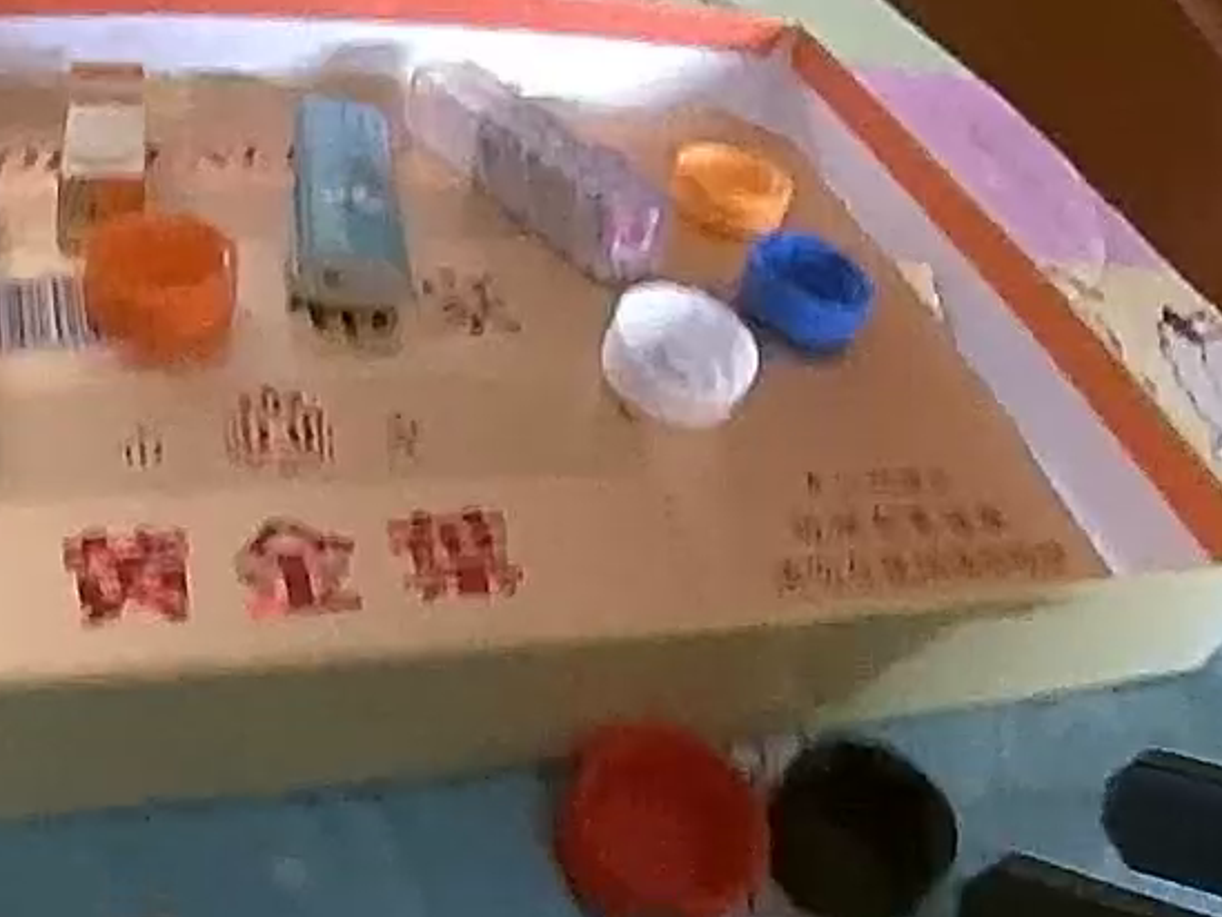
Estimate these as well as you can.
(1) Suppose I rotate this shot 90° clockwise to make it portrait. Will the orange cap @ [161, 277] sit higher or lower in the frame than the red cap @ [655, 831]?
Solution: Higher
(2) If the orange cap @ [161, 277] is dragged toward the red cap @ [655, 831], which side of the orange cap @ [161, 277] trails, left or right?
Solution: Left
(3) On which side should I place a label so it stays clear of the blue cap @ [804, 288], right or left?
Solution: Left
